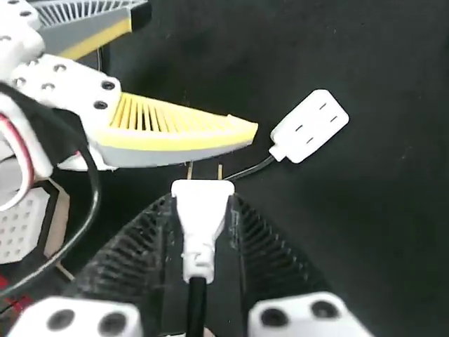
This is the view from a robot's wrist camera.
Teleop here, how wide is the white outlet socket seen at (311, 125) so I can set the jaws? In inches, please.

The physical width of the white outlet socket seen at (311, 125) comes out to 1.3 in.

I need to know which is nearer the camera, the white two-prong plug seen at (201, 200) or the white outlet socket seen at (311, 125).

Comparing how far the white two-prong plug seen at (201, 200) and the white outlet socket seen at (311, 125) are from the camera, the nearer is the white two-prong plug.

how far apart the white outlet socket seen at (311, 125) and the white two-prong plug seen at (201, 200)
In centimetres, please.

As the crow flies, the white outlet socket seen at (311, 125) to the white two-prong plug seen at (201, 200) is 12.3 cm.

